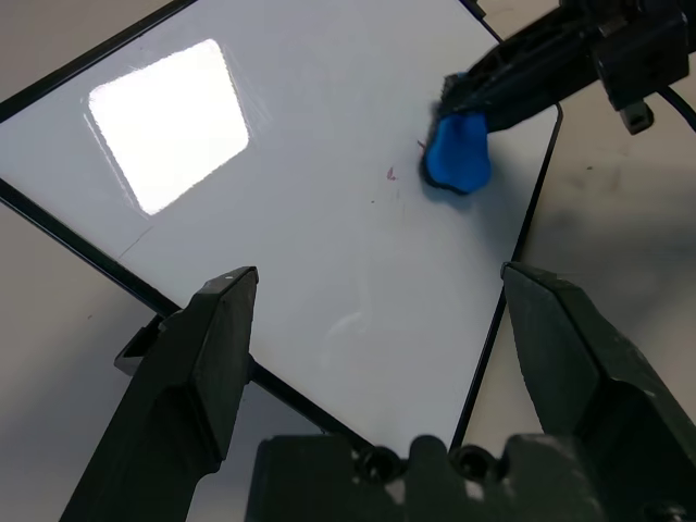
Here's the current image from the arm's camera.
<question>Pick the nearer of the surface at <190, 426> and the surface at <566, 119>.</question>
<answer>the surface at <190, 426></answer>
<question>How far away from the viewer does the surface at <291, 355> sit? In meters, please. A rough figure will do.</question>
<answer>0.17 m</answer>
<question>camera to the surface at <77, 330> longer than camera to the surface at <14, 174>?</question>
<answer>yes</answer>
<question>How far is the surface at <557, 89> from the surface at <49, 121>? In meters, please. A rough figure will do.</question>
<answer>0.24 m</answer>
<question>How far away does the surface at <49, 121> sit from the point where this was shot? In meters, please. A rough figure will do.</question>
<answer>0.15 m</answer>
